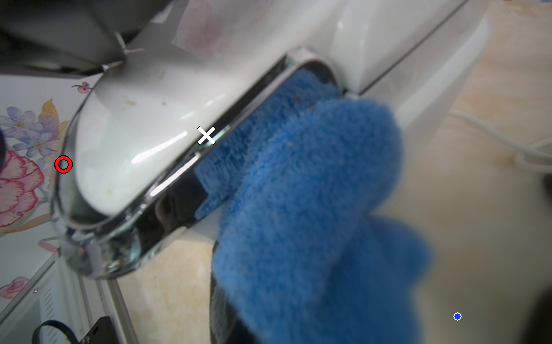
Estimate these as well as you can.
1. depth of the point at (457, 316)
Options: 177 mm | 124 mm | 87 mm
177 mm
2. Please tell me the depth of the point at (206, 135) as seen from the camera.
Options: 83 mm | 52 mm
52 mm
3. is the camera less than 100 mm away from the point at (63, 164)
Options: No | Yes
Yes
